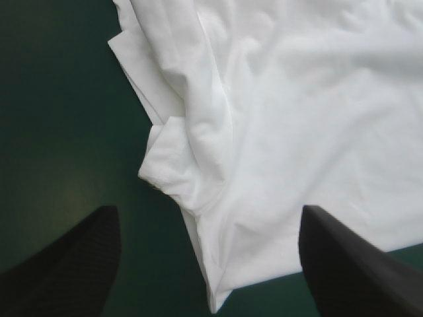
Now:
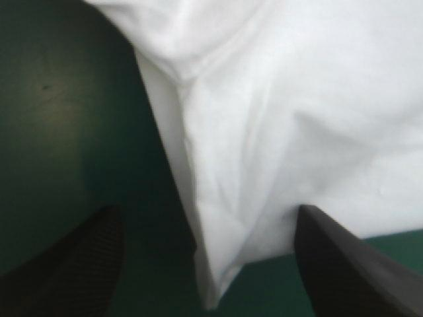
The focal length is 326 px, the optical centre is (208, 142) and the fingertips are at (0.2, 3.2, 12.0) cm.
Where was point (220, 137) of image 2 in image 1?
[210, 235]
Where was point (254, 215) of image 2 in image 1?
[224, 265]
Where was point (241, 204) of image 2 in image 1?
[219, 261]
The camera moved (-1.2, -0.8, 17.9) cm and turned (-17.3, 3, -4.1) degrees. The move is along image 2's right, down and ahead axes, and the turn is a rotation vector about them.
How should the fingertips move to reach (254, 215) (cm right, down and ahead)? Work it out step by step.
Match in image 1: (224, 265)
Lens distortion: small
Without the rotation = (224, 265) rotated by (17.3, -3, 4.1) degrees = (201, 161)
Parallax in y = 161 - 215 = -54 px
Pixels from centre = 161 - 142 = 19 px
Depth = (focal length × move down - pixels from centre × move ahead) / parallax = (326 × (-0.8) - 19 × 17.9) / (-54) = (-260.8 - 340.1) / (-54) = -600.9 / (-54) = 11.1 cm
Right of the camera = (x - centre x) × depth / focal length = (254 - 208) × 11.1 / 326 = 1.6 cm
Down from the camera = (y - centre y) × depth / focal length = (215 - 142) × 11.1 / 326 = 2.5 cm
Offset = (right, down, depth) - fingertips = (1.6, 2.5, 11.1) - (0.2, 3.2, 12.0) = (1.4, -0.7, -0.9) cm
If I closed now, would that point be between the fingertips? yes
